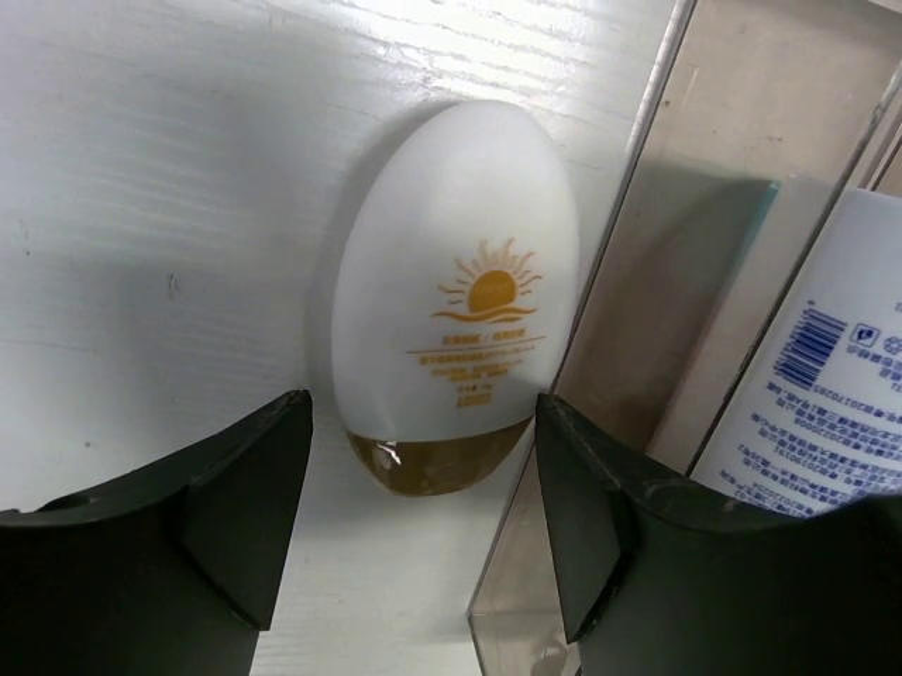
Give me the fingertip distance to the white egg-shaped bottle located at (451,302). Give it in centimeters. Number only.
3.7
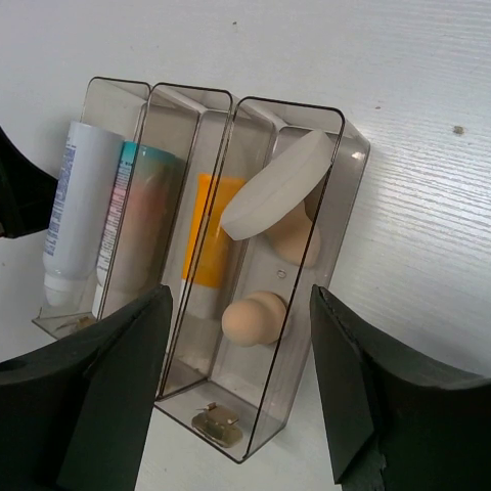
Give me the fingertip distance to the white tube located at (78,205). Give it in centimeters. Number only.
23.3
